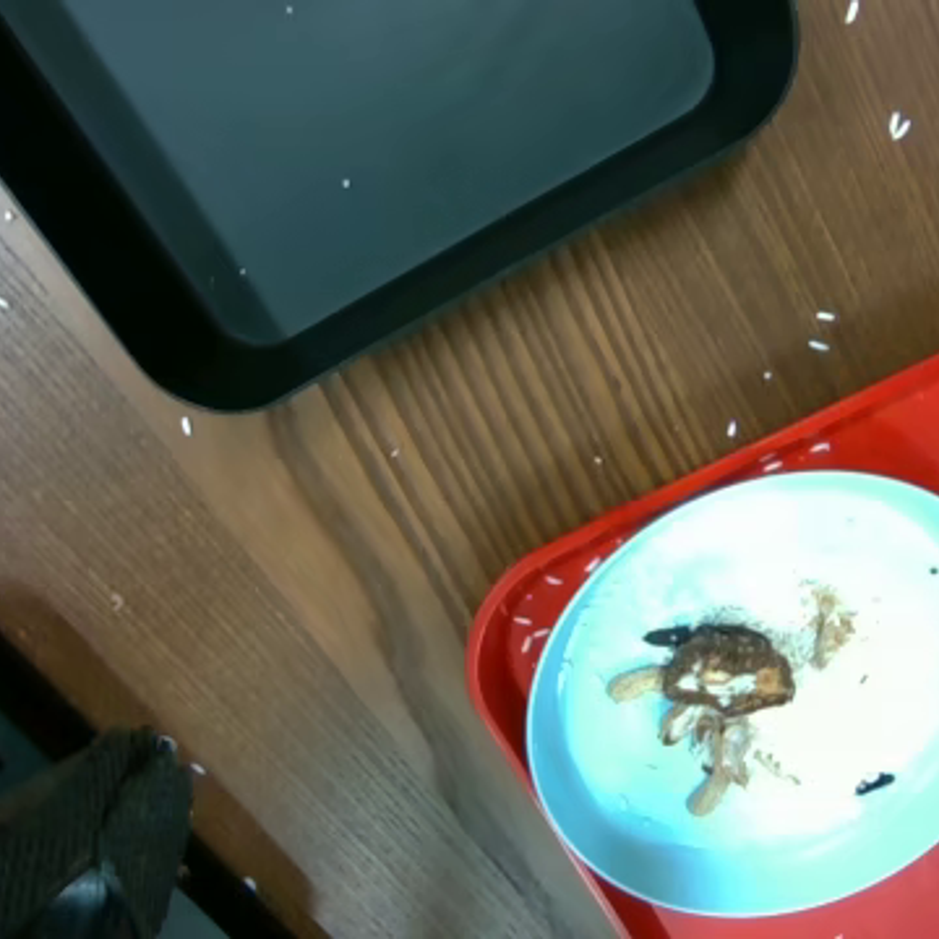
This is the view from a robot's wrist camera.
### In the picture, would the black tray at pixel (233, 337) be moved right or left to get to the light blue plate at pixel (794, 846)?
right

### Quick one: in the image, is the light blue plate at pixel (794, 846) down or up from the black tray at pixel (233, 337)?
down

